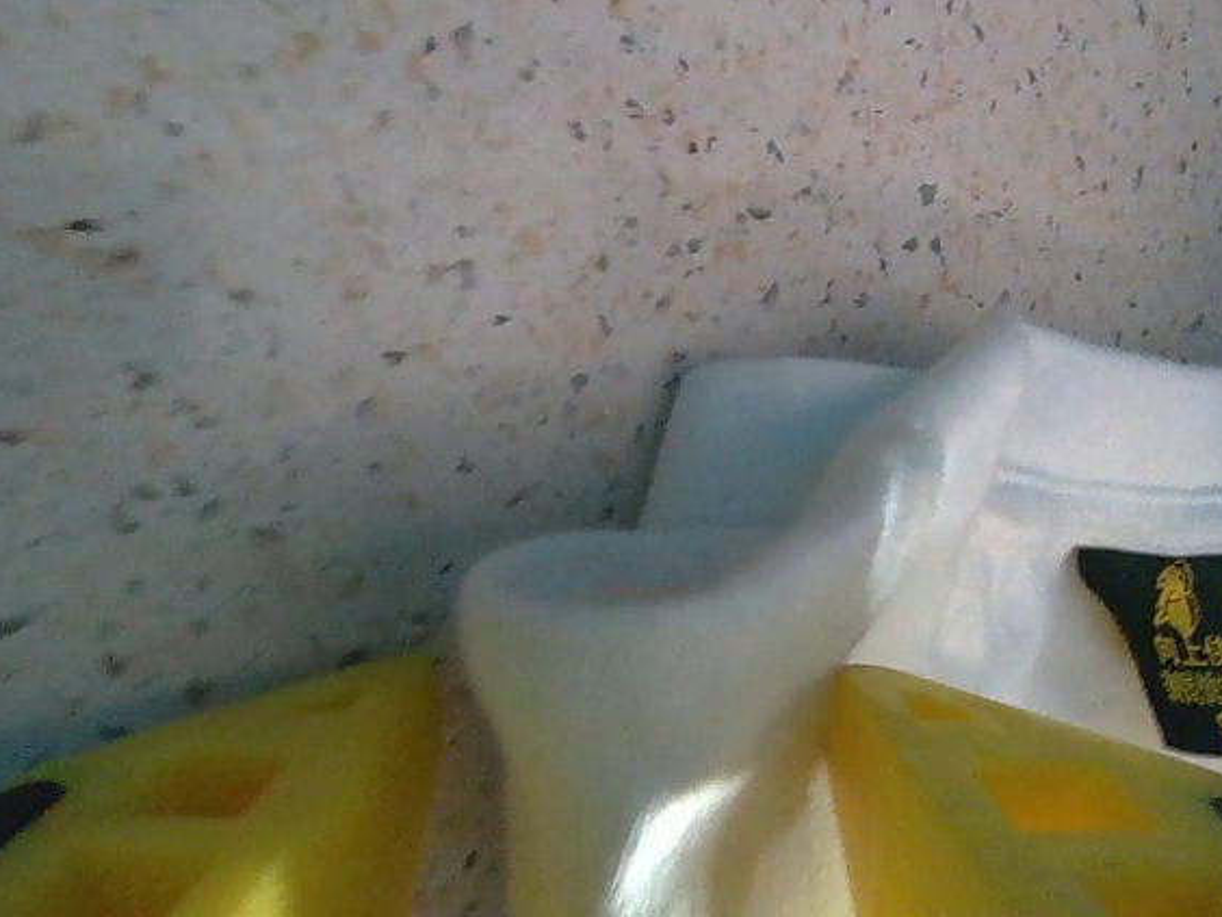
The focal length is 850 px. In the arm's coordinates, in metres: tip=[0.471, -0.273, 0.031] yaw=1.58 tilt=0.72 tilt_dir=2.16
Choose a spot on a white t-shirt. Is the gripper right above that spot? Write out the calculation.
White t-shirt: pixel (653, 681)
Going straight down, the gripper lands at: (631, 705)
Offset right in the image ≈ -0.006 m, after correcting for the viewing angle (in raw pixels, the point is right of the landing spot)
Offset up in the image ≈ 0.008 m
Image right, in the arm's axes = (cos(yaw), sin(yaw)) = (cos(1.58), sin(1.58)) = (-0.009, 1.000)
Image up, in the arm's axes = (-sin(yaw), cos(yaw)) = (-1.000, -0.009)
Move = offset right × image right + offset up × image up = -0.006 × (-0.009, 1.000) + 0.008 × (-1.000, -0.009) = (-0.008, -0.006) m
New position = tip + move = (0.471, -0.273) + (-0.008, -0.006) = (0.463, -0.279) m
Length of the move = √((-0.008)² + (-0.006)²) = 0.010 m
Lined up (within 0.02 m)? 0.010 < 0.02, so yes
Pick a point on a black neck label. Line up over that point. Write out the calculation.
Black neck label: pixel (1194, 647)
Going straight down, the gripper lands at: (631, 705)
Offset right in the image ≈ 0.098 m
Offset up in the image ≈ -0.011 m, after correcting for the viewing angle (in raw pixels, the point is above the landing spot)
Image right, in the arm's axes = (cos(yaw), sin(yaw)) = (cos(1.58), sin(1.58)) = (-0.009, 1.000)
Image up, in the arm's axes = (-sin(yaw), cos(yaw)) = (-1.000, -0.009)
Move = offset right × image right + offset up × image up = 0.098 × (-0.009, 1.000) + (-0.011) × (-1.000, -0.009) = (0.010, 0.098) m
New position = tip + move = (0.471, -0.273) + (0.010, 0.098) = (0.481, -0.175) m
Length of the move = √(0.010² + 0.098²) = 0.099 m
Lined up to begin with (within 0.02 m)? 0.099 ≥ 0.02, so no
